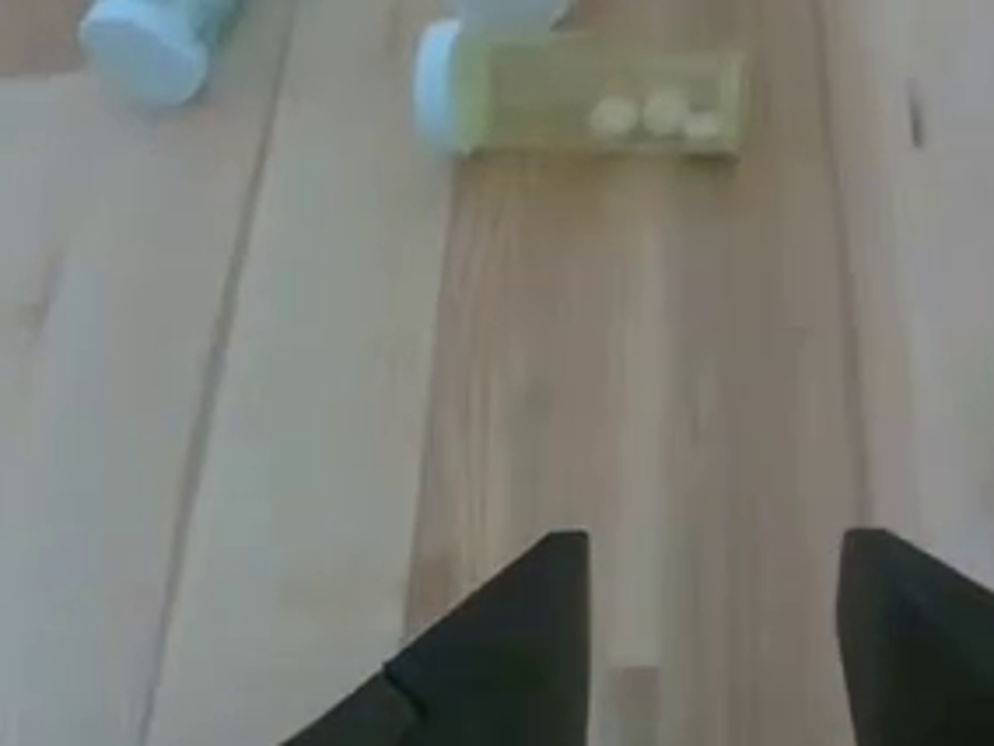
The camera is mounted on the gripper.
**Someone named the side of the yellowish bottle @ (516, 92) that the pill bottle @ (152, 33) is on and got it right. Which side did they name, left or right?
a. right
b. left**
b

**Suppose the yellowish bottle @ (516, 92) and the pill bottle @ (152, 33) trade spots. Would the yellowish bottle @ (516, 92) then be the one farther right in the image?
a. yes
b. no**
b

